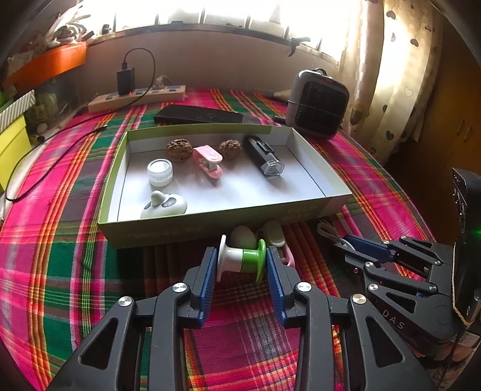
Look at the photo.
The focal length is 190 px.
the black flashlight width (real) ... 2.7 cm
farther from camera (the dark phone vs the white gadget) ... the dark phone
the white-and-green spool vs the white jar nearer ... the white-and-green spool
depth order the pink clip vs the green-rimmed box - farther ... the pink clip
